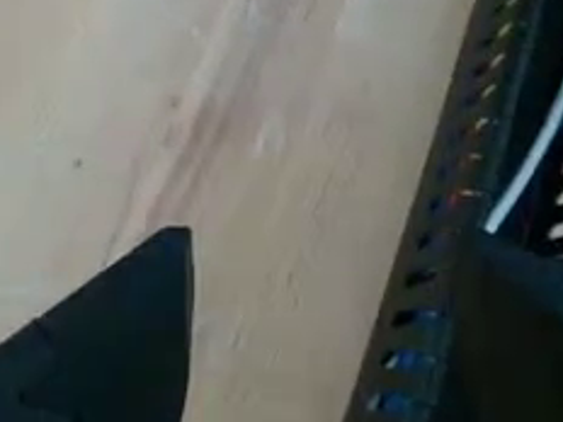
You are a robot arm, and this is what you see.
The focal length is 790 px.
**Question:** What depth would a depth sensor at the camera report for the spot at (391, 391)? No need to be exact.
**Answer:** 262 mm

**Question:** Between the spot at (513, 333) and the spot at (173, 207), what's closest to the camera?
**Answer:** the spot at (513, 333)

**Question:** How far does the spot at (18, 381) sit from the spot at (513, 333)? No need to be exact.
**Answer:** 48 mm

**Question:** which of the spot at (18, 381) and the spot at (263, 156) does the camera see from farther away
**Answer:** the spot at (263, 156)

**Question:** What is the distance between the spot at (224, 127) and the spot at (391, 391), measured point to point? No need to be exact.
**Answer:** 105 mm

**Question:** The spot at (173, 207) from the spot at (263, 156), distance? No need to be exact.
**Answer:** 39 mm

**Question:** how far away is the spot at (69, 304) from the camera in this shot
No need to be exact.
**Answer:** 80 mm

